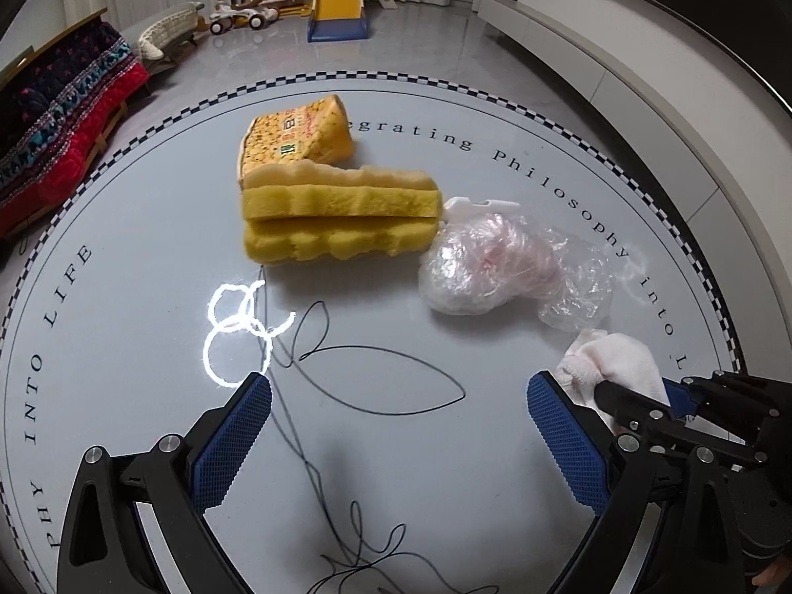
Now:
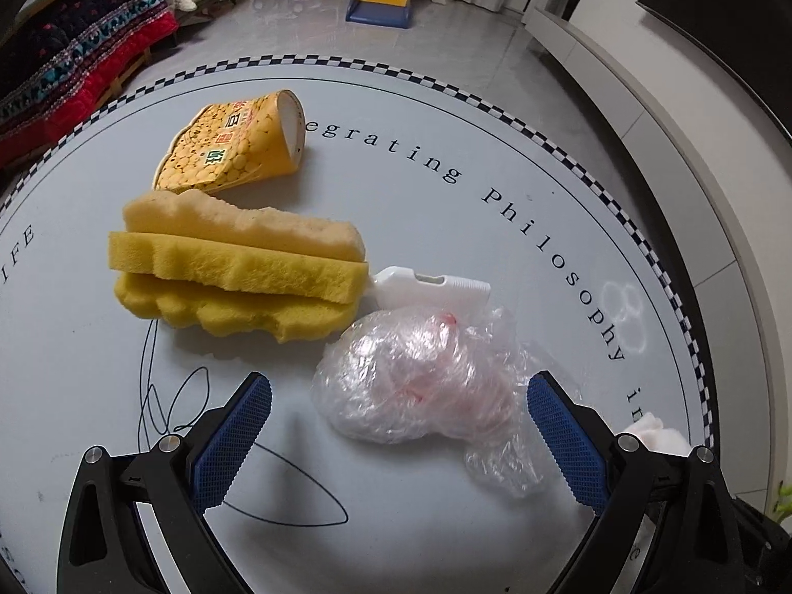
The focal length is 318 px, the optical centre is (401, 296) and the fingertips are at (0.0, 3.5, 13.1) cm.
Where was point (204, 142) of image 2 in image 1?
[272, 141]
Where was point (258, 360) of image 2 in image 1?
[366, 285]
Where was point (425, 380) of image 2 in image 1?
[498, 249]
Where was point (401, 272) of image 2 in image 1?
[460, 200]
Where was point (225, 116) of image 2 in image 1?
[280, 122]
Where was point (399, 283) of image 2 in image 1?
[460, 207]
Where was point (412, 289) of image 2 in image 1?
[470, 211]
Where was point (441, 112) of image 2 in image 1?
[441, 102]
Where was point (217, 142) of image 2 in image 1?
[283, 140]
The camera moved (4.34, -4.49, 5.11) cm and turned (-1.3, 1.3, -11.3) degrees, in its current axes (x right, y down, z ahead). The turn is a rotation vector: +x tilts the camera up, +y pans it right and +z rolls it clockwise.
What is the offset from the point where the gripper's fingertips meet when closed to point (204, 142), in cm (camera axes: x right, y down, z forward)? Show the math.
Same point in image 1: (272, 141)
Lens distortion: too large to triangulate
Depth ≈ 15.2 cm
Right of the camera ≈ -12.2 cm
Down from the camera ≈ -9.5 cm
Offset = (right, down, depth) - fingertips = (-12.2, -9.5, 15.2) - (0.0, 3.5, 13.1) = (-12.2, -13.0, 2.1) cm
Between the fingers? no
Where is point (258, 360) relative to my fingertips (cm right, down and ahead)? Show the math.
Same point in image 1: (366, 285)
Lens distortion: too large to triangulate
Depth ≈ 13.6 cm
Right of the camera ≈ -6.7 cm
Down from the camera ≈ 3.0 cm
Offset = (right, down, depth) - fingertips = (-6.7, 3.0, 13.6) - (0.0, 3.5, 13.1) = (-6.7, -0.5, 0.5) cm
Between the fingers? no
